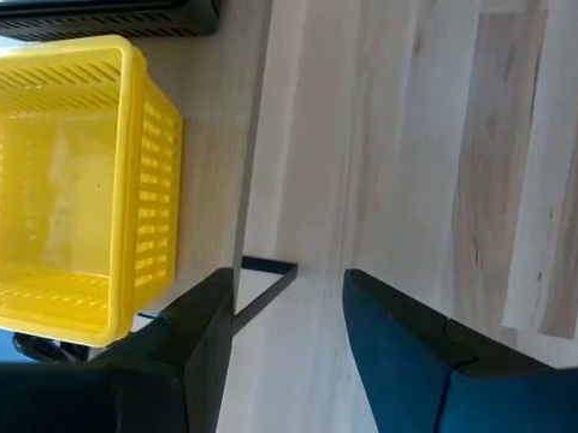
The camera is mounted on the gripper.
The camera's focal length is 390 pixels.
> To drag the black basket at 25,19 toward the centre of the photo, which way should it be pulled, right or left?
Right.
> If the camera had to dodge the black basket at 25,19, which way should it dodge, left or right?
Right.
